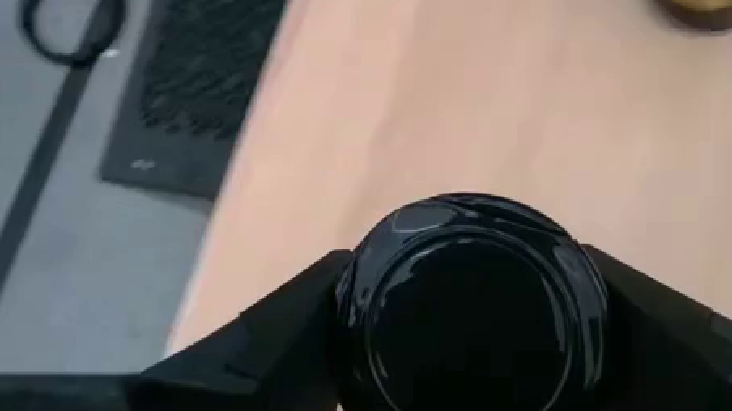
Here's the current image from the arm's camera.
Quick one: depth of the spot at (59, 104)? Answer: The camera is 139.0 cm from the spot at (59, 104).
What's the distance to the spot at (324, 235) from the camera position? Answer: It's 20.6 cm away.
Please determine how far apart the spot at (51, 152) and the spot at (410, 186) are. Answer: Roughly 142.1 cm.
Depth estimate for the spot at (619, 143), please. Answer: Estimated at 18.5 cm.
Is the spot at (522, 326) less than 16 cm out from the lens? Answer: Yes.
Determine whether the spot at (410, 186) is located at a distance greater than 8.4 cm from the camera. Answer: Yes.
